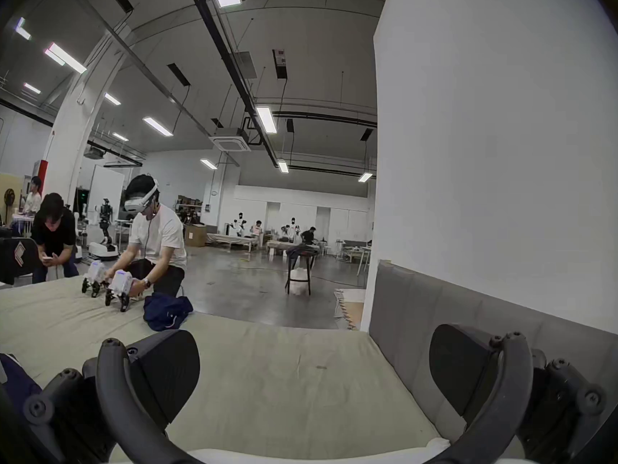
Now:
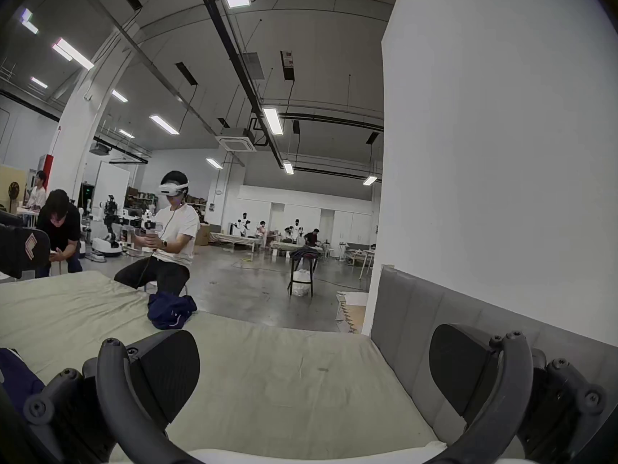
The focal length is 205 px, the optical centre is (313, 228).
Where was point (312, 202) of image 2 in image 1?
[308, 200]
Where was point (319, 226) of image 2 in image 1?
[315, 224]
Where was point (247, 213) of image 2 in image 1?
[243, 213]
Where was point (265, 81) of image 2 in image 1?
[258, 80]
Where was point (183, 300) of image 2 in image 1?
[179, 301]
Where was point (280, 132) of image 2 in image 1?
[274, 131]
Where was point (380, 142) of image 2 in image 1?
[374, 139]
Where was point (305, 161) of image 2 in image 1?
[300, 160]
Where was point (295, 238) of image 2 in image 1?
[292, 237]
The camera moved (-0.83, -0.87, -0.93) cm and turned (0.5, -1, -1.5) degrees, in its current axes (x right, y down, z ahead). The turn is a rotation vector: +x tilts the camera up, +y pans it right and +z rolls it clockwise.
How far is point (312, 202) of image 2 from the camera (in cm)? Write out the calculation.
Same point in image 1: (308, 200)
Lens distortion: small
Without the rotation = (308, 200) rotated by (-0.5, 1, 1.5) degrees = (312, 202)
Disparity in x = 312 − 312 = 0 px, too small to triangulate
Depth by eye ≈ 916.3 cm
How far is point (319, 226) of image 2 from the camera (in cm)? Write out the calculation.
Same point in image 1: (315, 224)
Lens distortion: small
Without the rotation = (315, 224) rotated by (-0.5, 1, 1.5) degrees = (319, 226)
Disparity in x = 319 − 319 = 0 px, too small to triangulate
Depth by eye ≈ 916.6 cm
